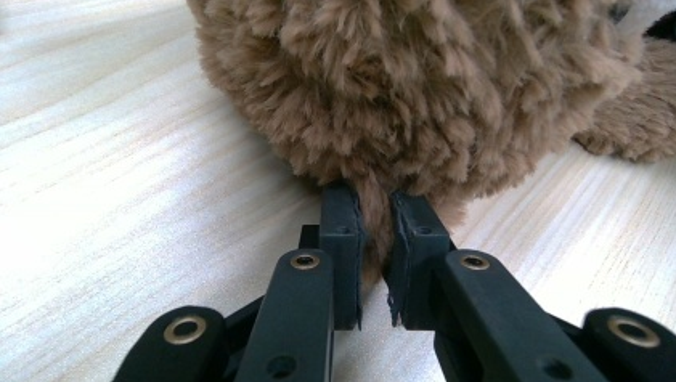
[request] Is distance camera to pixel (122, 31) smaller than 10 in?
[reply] yes
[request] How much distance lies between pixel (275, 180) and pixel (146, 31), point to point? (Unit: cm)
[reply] 8.8 cm
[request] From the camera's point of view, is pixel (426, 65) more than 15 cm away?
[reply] no
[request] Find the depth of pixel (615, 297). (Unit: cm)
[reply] 12.5 cm
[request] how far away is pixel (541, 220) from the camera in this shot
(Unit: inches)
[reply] 5.4 in
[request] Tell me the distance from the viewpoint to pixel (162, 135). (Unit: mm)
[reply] 118 mm
